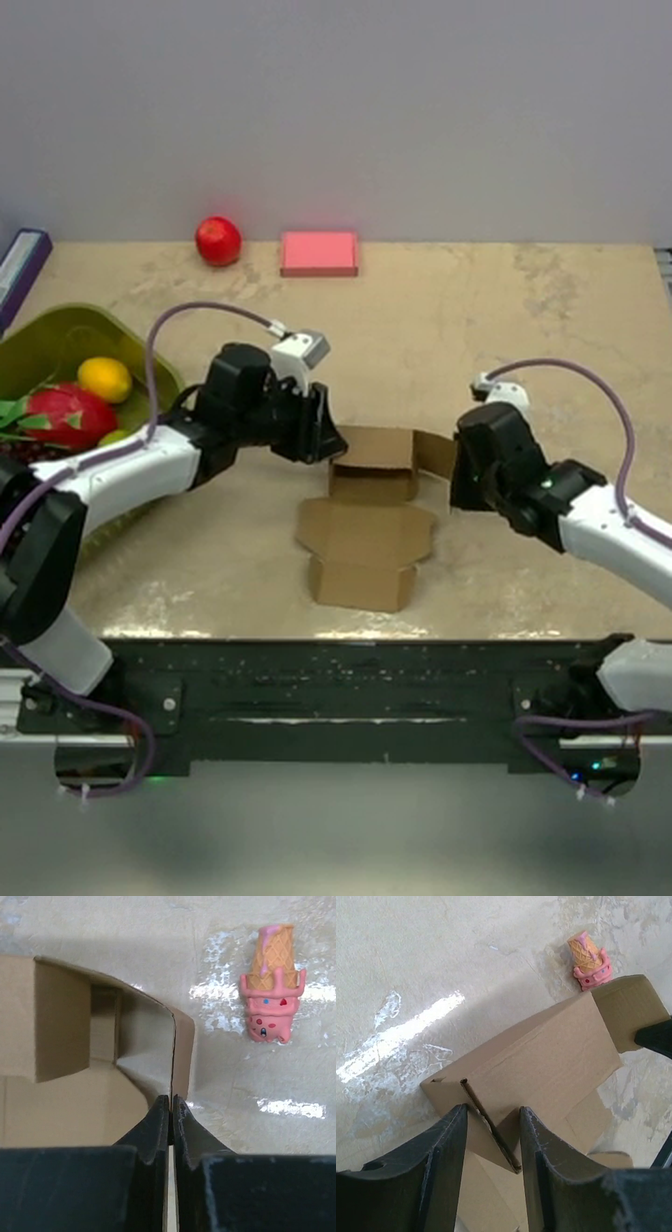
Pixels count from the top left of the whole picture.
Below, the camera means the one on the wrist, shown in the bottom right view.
Operator: By how much, and which way, is the box at 545,1057 off to the side of the gripper?
Robot: right: 1.2 in
Operator: Robot, how far forward along the tool axis is the box at 545,1057 from your fingertips?
Robot: 1.1 in
